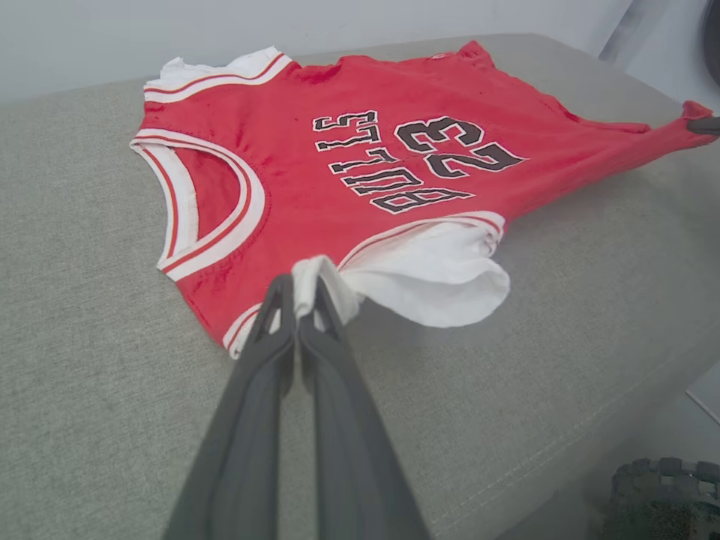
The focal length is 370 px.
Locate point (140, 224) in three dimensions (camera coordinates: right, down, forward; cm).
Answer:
(-15.4, -3.2, 24.2)

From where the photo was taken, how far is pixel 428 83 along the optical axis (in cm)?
40.7

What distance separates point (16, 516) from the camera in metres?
0.148

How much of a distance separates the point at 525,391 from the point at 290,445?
149mm

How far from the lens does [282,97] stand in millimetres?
358

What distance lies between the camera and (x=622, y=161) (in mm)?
321

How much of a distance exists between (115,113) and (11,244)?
0.568ft

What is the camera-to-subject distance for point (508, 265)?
0.287 metres

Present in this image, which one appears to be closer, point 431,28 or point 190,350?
point 190,350

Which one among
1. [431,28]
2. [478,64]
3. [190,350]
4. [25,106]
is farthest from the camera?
[431,28]

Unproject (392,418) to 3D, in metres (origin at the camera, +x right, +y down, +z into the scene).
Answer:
(0.018, 0.084, 0.215)

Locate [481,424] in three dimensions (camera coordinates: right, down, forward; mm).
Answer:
(71, 90, 227)

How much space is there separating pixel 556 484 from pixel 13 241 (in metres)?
0.382

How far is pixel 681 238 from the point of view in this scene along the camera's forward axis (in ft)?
1.158

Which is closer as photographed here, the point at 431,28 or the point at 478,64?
the point at 478,64

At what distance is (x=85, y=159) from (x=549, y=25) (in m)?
1.050

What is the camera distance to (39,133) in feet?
0.956

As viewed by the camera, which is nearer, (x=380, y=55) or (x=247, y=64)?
(x=247, y=64)

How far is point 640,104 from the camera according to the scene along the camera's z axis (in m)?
0.496

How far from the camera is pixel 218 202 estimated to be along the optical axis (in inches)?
10.36

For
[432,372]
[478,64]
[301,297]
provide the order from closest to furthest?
[301,297]
[432,372]
[478,64]

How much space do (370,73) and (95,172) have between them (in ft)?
0.967

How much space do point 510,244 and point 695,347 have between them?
154 millimetres
